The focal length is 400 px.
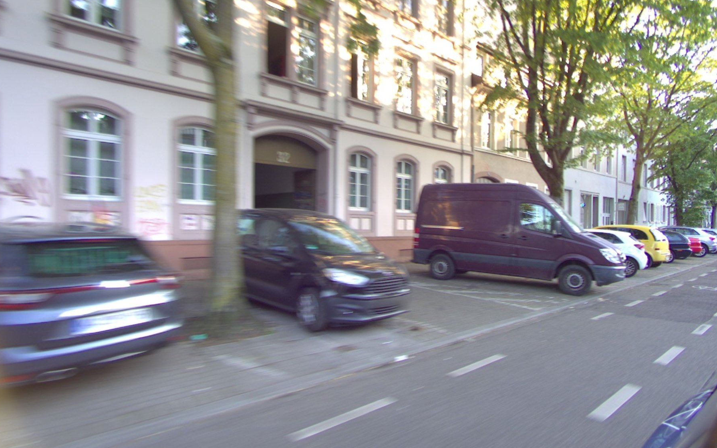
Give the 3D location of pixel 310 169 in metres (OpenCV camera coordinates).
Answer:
(-1.58, -1.71, 12.97)

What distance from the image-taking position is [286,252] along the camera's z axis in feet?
19.5

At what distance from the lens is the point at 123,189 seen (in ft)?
28.8

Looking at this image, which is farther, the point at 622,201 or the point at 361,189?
the point at 622,201

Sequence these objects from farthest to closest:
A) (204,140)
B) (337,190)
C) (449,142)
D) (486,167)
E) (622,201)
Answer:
1. (622,201)
2. (486,167)
3. (449,142)
4. (337,190)
5. (204,140)

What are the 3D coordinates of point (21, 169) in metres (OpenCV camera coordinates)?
(-6.54, -1.01, 7.65)

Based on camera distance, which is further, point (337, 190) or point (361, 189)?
point (361, 189)

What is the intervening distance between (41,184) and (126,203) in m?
1.51

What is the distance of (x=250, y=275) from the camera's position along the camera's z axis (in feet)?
21.7

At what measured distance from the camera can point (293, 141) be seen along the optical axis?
12.2 meters

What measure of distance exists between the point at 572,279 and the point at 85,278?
30.9 ft

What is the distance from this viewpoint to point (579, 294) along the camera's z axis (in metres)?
9.11

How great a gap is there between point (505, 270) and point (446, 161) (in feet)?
23.6

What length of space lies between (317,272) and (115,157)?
6247 millimetres

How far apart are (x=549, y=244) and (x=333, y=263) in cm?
638

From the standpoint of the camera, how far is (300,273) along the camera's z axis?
574 cm

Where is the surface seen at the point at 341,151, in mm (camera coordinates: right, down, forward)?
(-535, -2242, 12715)

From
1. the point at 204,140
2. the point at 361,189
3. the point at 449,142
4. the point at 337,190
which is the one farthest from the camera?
the point at 449,142

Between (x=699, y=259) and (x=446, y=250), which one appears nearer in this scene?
(x=446, y=250)

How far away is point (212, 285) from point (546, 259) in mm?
7621

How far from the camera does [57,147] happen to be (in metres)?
7.99

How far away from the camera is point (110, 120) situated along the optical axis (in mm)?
9220

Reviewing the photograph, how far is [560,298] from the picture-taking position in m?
8.49
